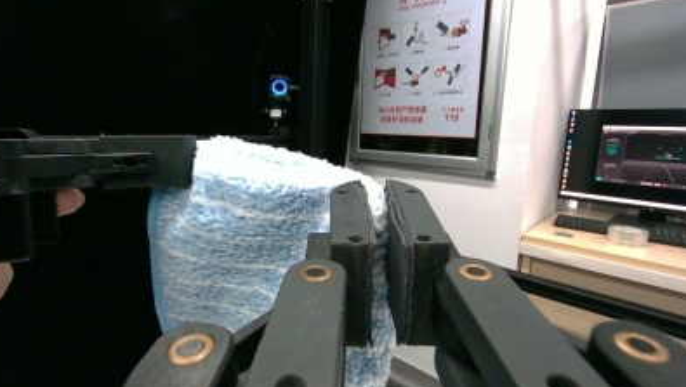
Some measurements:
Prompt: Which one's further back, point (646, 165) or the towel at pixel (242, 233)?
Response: point (646, 165)

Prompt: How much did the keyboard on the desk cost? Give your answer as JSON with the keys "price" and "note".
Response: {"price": null, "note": "The photo can't show what the keyboard cost."}

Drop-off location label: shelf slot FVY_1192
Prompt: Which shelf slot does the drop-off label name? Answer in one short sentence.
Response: The label names shelf slot FVY_1192.

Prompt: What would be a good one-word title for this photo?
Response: Robotics

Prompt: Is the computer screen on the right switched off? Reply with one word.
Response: No

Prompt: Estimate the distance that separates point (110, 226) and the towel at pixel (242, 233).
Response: 3.9 ft

